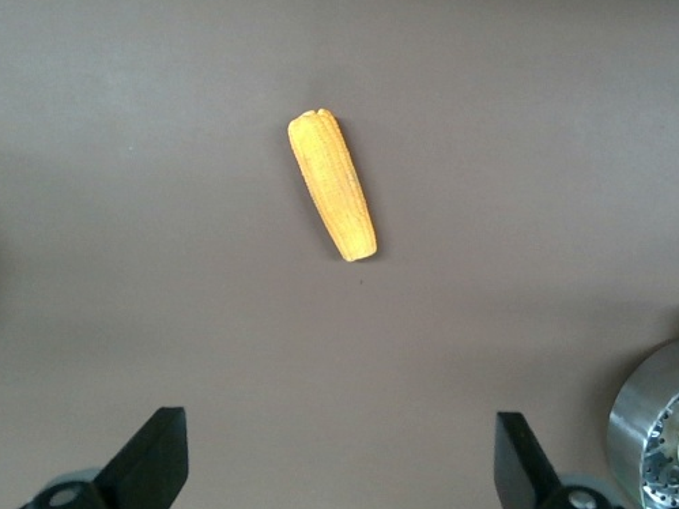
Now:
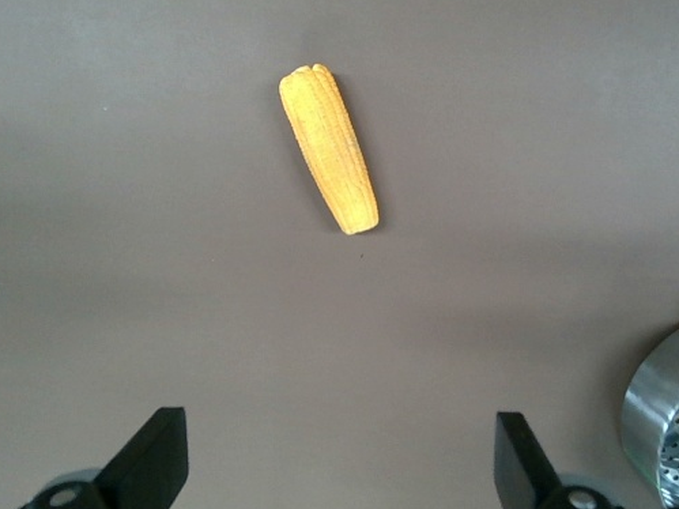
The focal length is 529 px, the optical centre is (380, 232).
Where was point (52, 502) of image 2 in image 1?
on the gripper
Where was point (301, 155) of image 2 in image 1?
[306, 190]
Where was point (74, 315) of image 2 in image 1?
[91, 338]
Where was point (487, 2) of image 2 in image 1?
[472, 55]
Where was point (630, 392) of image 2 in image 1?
[614, 413]
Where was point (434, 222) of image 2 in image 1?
[428, 251]
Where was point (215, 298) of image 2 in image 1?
[224, 322]
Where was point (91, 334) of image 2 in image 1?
[107, 356]
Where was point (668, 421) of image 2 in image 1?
[648, 437]
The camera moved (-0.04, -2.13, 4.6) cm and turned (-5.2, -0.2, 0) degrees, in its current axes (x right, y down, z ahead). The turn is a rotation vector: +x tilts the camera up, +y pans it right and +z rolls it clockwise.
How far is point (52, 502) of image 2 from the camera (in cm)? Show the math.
In image 1: it moves with the camera, so can't triangulate
Estimated depth ≈ 10.3 cm
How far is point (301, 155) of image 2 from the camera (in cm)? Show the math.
In image 1: (306, 190)
Lens distortion: small
With the camera's turn undone = (306, 190) rotated by (5.2, 0.2, 0) degrees = (307, 141)
Disparity in y = 141 - 155 = -14 px
Pixels from centre = 141 - 232 = -91 px
Depth = (focal length · move down - pixels from centre · move ahead) / disparity = (529 · (-2.13) - (-91) · 4.6) / (-14) = (-1126.77 - (-418.6)) / (-14) = -708.17 / (-14) = 50.6 cm
